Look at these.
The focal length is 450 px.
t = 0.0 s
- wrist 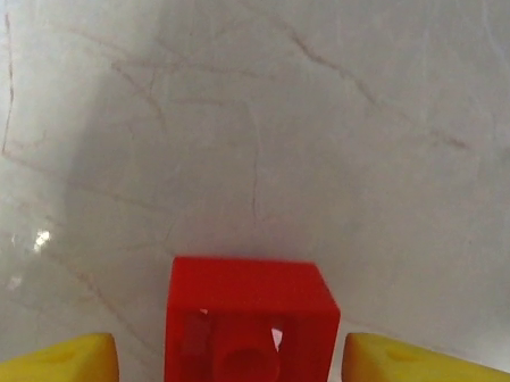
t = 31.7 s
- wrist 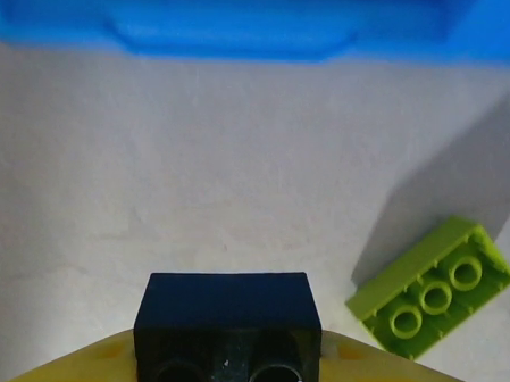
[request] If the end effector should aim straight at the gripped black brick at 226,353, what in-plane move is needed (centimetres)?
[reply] 0.1 left and 1.4 up
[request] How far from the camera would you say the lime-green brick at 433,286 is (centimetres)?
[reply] 18.5
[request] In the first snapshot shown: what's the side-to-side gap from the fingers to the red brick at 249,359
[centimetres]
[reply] 0.4 right
